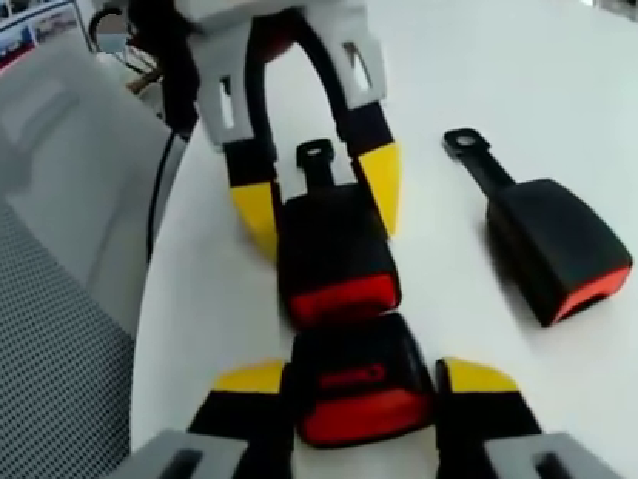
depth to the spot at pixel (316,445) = 10.0 cm
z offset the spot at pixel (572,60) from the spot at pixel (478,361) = 17.2 cm
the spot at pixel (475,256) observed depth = 15.2 cm
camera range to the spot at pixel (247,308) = 16.5 cm
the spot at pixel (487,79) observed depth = 27.7 cm
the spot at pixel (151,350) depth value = 16.0 cm
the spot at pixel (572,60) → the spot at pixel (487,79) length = 18.2 cm
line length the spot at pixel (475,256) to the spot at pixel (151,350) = 18.3 cm
